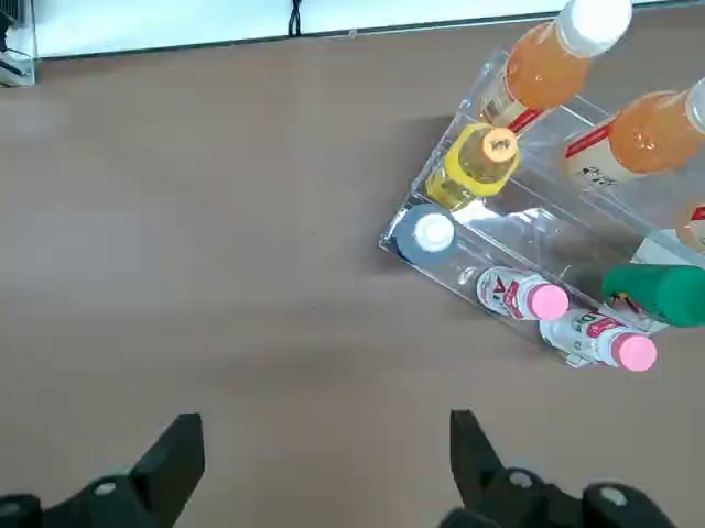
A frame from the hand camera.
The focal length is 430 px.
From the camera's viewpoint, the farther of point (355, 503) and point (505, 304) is point (355, 503).
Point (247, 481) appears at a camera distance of 67.4 cm.
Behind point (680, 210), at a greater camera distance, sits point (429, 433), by 21.1 cm.
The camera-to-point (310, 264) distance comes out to 66.1 cm.
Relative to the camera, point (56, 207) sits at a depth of 67.2 cm.
